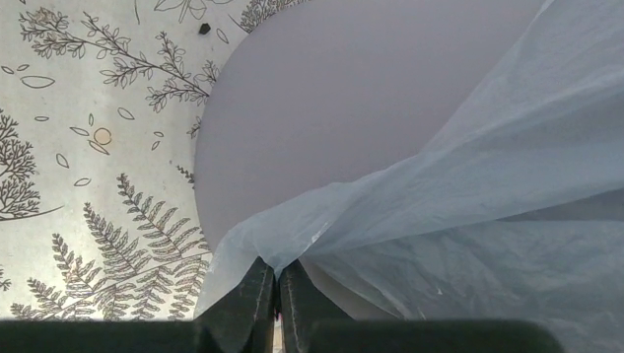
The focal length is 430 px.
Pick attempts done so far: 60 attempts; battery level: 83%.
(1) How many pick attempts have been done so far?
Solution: So far, 60 attempts have been done.
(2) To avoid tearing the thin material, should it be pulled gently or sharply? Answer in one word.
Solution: Gently
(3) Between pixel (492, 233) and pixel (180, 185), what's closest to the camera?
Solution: pixel (492, 233)
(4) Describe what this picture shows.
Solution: A dark gripper is pinching a thin, pale blue see-through plastic sheet or bag over a smooth grey rounded shape, beside a light surface printed with leaves and branches.
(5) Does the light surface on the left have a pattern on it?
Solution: Yes, it does.
